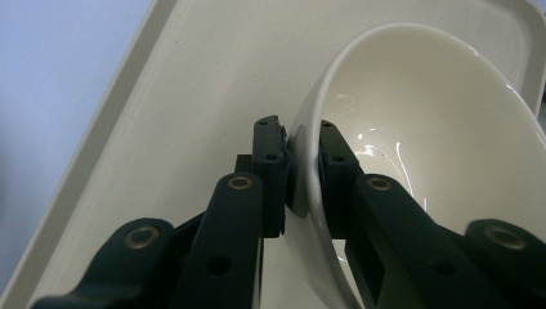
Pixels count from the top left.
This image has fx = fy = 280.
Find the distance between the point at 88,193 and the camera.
161 millimetres.
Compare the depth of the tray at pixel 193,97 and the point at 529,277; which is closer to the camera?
The point at 529,277.
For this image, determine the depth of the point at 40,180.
161 millimetres.
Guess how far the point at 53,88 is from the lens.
168 millimetres.
